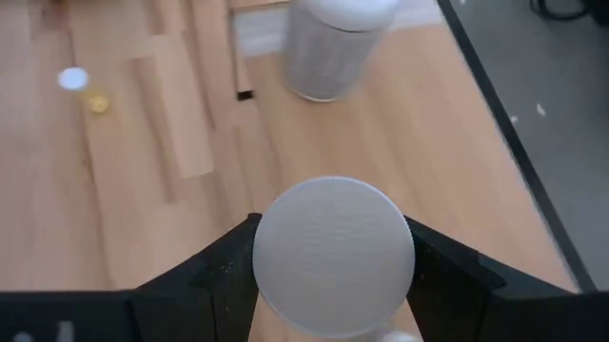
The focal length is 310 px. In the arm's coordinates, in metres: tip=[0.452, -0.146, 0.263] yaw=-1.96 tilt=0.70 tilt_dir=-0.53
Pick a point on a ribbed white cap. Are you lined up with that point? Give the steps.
Ribbed white cap: at (349, 14)
Going straight down, the gripper lands at: (332, 224)
Offset right in the image ≈ 0.016 m
Offset up in the image ≈ 0.115 m
Image right, in the arm's axes = (cos(yaw), sin(yaw)) = (cos(-1.96), sin(-1.96)) = (-0.379, -0.925)
Image up, in the arm's axes = (-sin(yaw), cos(yaw)) = (0.925, -0.379)
Move = offset right × image right + offset up × image up = 0.016 × (-0.379, -0.925) + 0.115 × (0.925, -0.379) = (0.100, -0.058) m
New position = tip + move = (0.452, -0.146) + (0.100, -0.058) = (0.552, -0.204) m
Length of the move = √(0.100² + (-0.058)²) = 0.116 m
Lined up (within 0.02 m)? 0.116 ≥ 0.02, so no
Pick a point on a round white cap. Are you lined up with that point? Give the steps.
Round white cap: at (72, 79)
Going straight down, the gripper lands at: (332, 224)
Offset right in the image ≈ -0.229 m
Offset up in the image ≈ 0.176 m
Image right, in the arm's axes = (cos(yaw), sin(yaw)) = (cos(-1.96), sin(-1.96)) = (-0.379, -0.925)
Image up, in the arm's axes = (-sin(yaw), cos(yaw)) = (0.925, -0.379)
Move = offset right × image right + offset up × image up = -0.229 × (-0.379, -0.925) + 0.176 × (0.925, -0.379) = (0.250, 0.145) m
New position = tip + move = (0.452, -0.146) + (0.250, 0.145) = (0.702, -0.001) m
Length of the move = √(0.250² + 0.145²) = 0.289 m
Lined up (within 0.02 m)? 0.289 ≥ 0.02, so no
